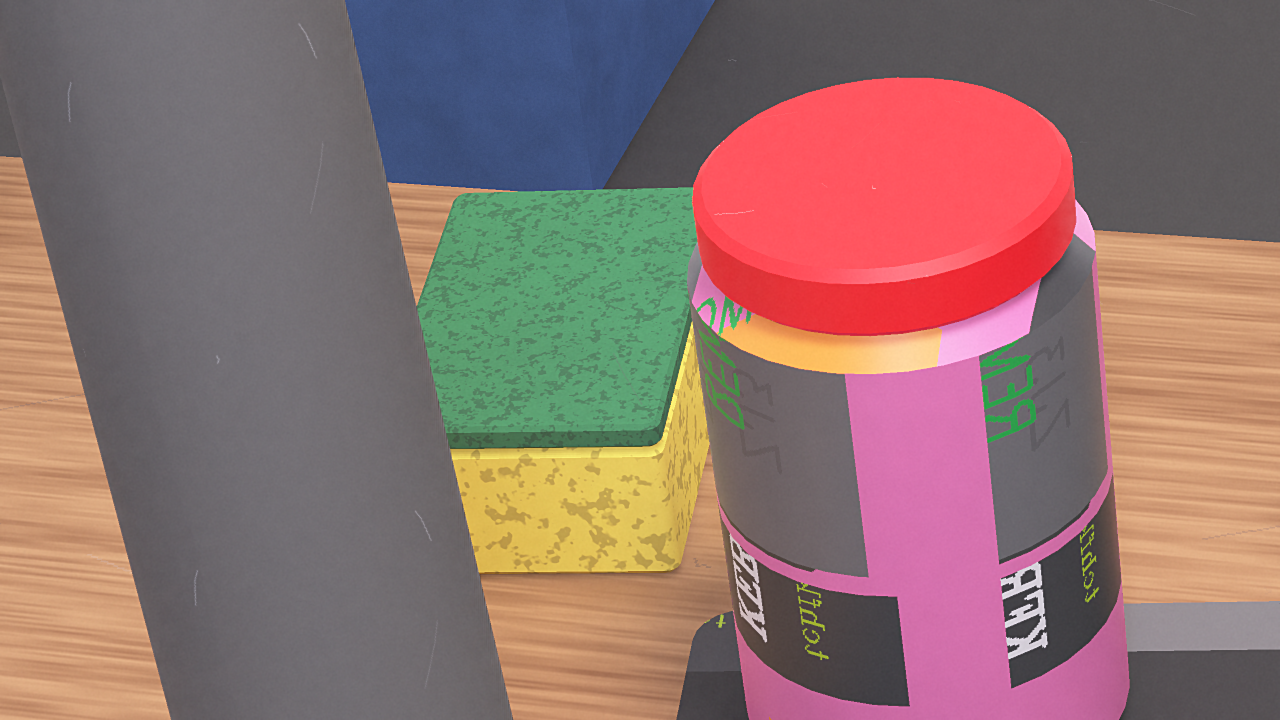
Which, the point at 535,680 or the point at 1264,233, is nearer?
the point at 535,680

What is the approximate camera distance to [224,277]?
0.553 meters

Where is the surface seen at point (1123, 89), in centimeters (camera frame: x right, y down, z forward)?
(29.7, -16.6, 267.0)

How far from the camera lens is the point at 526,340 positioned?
38.08 inches

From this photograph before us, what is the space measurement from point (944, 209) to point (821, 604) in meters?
0.084

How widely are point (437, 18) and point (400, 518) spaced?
2031mm

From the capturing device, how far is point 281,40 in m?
0.549

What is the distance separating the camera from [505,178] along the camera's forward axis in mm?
2642

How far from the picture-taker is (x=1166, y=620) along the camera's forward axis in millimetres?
921

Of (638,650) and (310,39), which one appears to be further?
(638,650)

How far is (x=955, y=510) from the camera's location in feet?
2.719

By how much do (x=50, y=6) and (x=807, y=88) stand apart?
7.174 feet

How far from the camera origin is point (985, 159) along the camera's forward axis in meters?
0.831

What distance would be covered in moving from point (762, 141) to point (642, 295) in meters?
0.135

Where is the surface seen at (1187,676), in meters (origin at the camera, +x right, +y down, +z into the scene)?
(0.114, 0.066, 0.905)

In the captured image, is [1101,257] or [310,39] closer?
[310,39]

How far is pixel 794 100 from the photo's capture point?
0.858m
